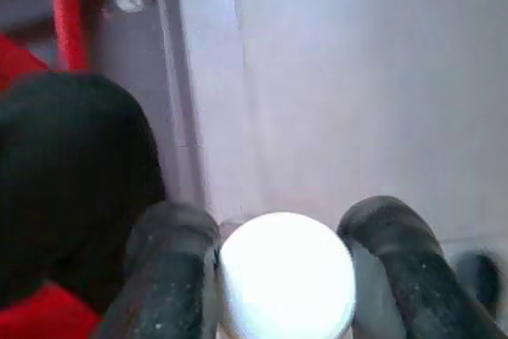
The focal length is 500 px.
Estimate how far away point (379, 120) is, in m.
0.676
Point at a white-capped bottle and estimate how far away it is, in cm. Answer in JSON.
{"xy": [286, 284], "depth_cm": 8.6}
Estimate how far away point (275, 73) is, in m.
0.726
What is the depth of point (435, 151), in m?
0.653
